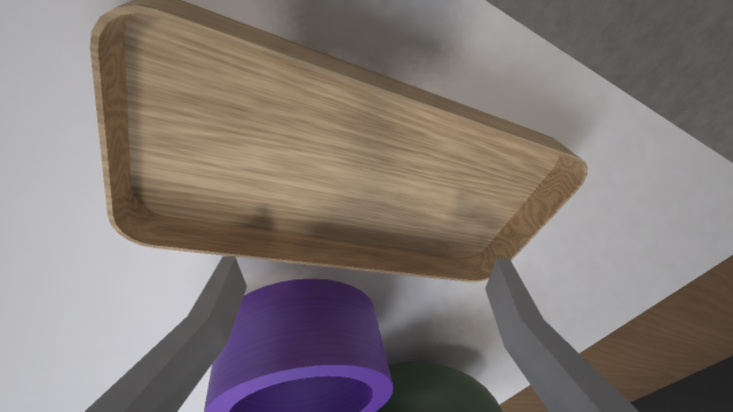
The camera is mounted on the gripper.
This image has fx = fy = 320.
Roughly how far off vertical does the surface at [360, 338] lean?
0 deg
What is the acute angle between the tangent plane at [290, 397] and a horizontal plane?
90 deg
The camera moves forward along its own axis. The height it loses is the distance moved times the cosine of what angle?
41 deg
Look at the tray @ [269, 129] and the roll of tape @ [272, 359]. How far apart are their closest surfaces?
3.1 cm
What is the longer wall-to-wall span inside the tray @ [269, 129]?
17.6 cm
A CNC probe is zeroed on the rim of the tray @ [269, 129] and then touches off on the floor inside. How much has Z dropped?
1.7 cm
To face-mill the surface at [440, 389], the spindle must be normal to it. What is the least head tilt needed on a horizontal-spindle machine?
18 deg
